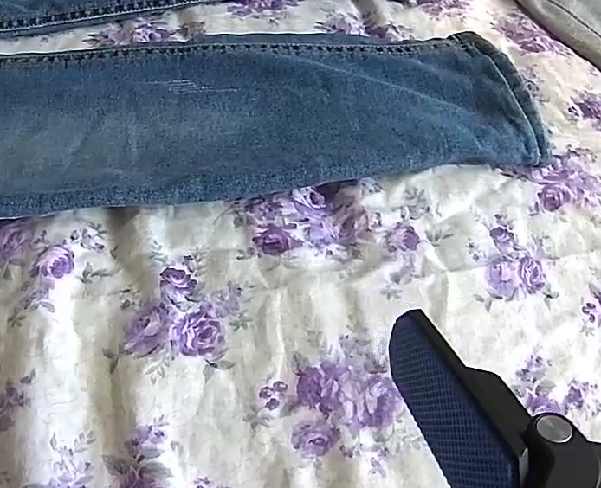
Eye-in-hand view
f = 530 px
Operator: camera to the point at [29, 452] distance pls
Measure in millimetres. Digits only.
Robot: 164
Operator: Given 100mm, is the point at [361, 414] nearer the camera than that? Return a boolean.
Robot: false
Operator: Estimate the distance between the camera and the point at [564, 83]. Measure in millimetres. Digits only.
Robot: 353
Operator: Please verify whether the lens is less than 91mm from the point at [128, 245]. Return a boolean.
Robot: false
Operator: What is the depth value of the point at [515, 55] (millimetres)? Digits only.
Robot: 366
